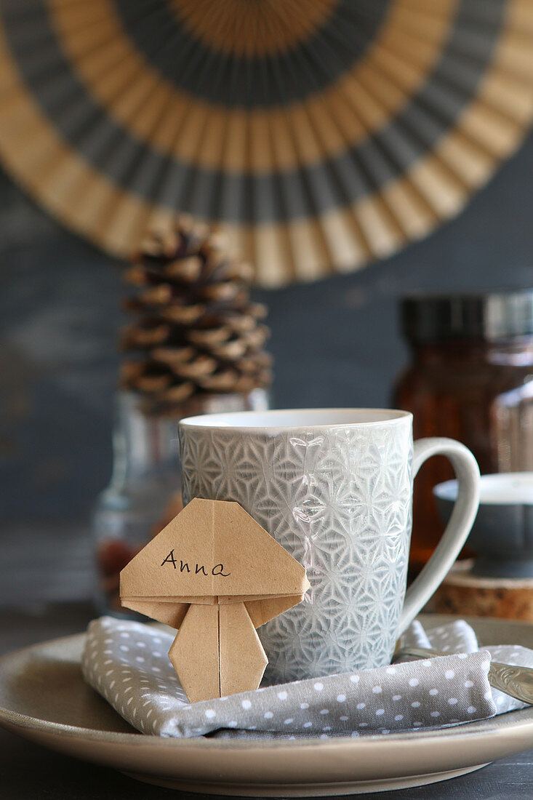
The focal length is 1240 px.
Distance (the pine cone near (191, 321), the white ceramic mug near (333, 521)) - 269 mm
the grey polka dot napkin distance from lens - 392 mm
Euclidean distance the kraft paper folded shape near (214, 594) to the mug rim near (270, 416) - 97 mm
direct distance pixel (494, 381)–the glass vase near (145, 483) - 195 mm
sensor-to-mug rim near (270, 416) distance - 487 mm
